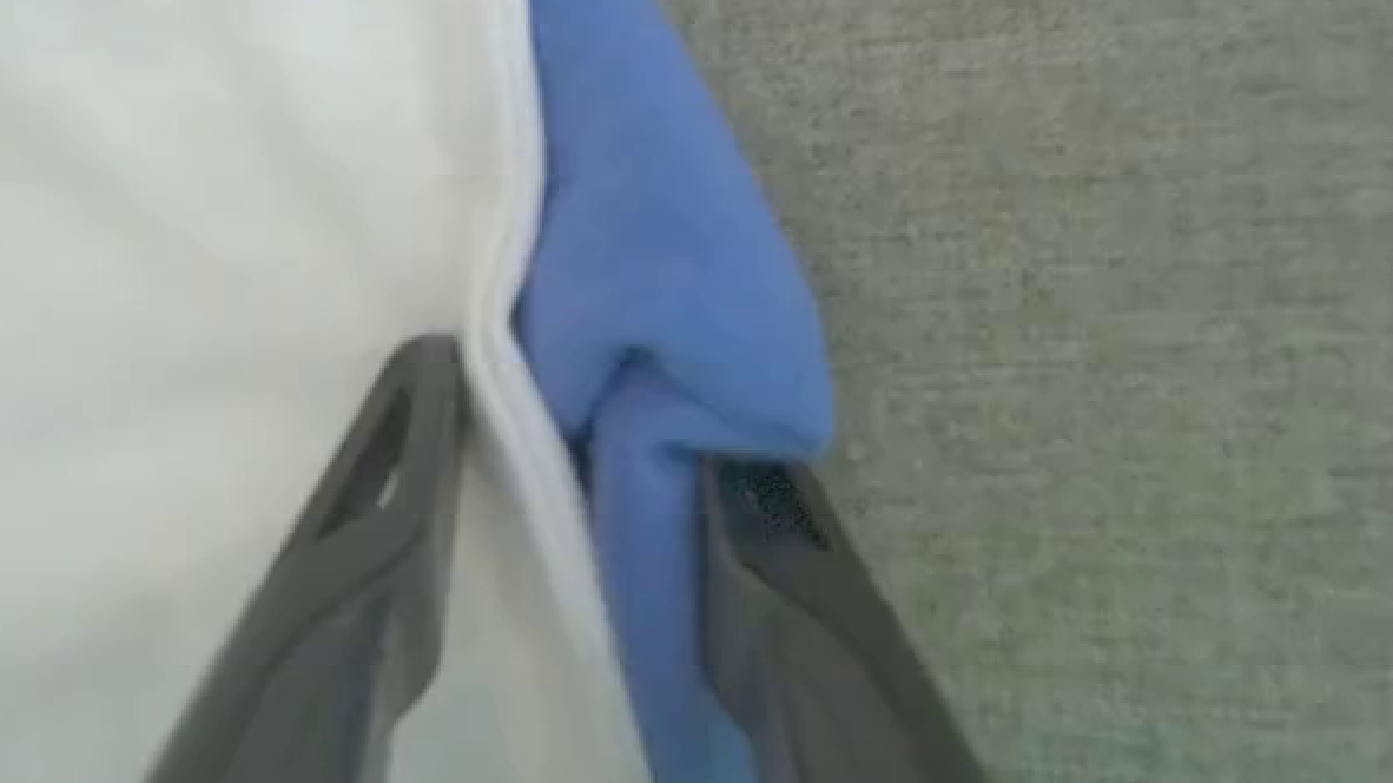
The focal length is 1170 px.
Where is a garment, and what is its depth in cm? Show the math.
Pixel: (668, 319)
Opposite edges: (558, 416), (822, 336)
Size in pixels = √((822 - 558)² + (416 - 336)²) = 276 px
Actual size ≈ 2.2 cm
Distance = focal length · actual size / size in pixels = 1170 · 2.2 / 276 = 9.3 cm
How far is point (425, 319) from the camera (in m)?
0.102
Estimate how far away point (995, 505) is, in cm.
9.0
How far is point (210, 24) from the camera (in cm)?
11.0
